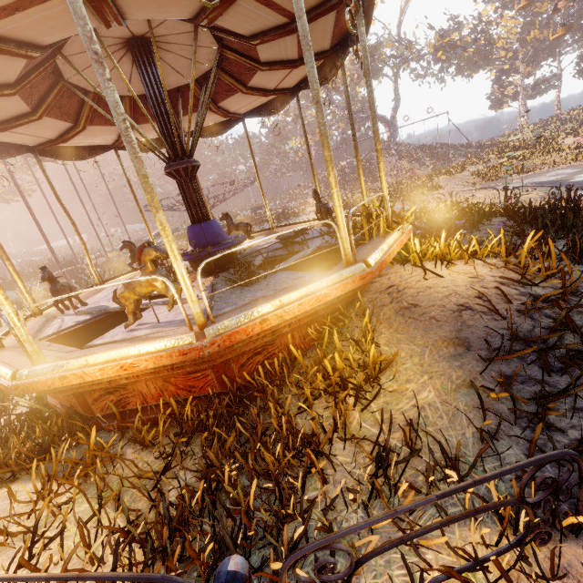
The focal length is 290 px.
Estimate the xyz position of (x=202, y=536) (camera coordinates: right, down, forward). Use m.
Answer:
(-0.67, 1.86, 2.21)

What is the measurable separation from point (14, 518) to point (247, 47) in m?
6.90

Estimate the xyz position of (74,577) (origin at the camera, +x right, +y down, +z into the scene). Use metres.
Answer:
(-1.07, 1.41, 1.43)

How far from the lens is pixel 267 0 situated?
3.71 m

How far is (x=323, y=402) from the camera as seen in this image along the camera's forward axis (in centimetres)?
307

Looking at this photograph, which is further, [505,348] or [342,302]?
[342,302]

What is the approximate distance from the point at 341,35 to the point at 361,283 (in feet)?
16.8

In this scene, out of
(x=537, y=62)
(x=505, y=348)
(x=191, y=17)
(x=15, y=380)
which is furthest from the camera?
(x=537, y=62)

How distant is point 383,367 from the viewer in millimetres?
2834

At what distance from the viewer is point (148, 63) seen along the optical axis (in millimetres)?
5203

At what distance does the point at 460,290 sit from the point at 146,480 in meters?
3.92

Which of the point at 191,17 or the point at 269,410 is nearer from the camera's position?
the point at 269,410

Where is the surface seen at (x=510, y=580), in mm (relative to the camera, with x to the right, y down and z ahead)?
(1089, 1438, 1449)

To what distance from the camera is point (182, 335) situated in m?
2.76

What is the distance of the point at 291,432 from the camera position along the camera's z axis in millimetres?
2650

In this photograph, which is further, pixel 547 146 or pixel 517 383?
pixel 547 146

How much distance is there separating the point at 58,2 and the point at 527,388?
18.5 feet

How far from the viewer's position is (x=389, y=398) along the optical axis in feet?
9.21

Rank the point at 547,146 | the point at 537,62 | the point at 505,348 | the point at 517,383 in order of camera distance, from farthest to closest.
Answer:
the point at 537,62, the point at 547,146, the point at 505,348, the point at 517,383

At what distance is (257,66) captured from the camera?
5.67 metres

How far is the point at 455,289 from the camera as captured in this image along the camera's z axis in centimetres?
346

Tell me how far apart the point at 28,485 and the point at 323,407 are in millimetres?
3190

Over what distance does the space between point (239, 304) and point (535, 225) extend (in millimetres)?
5943
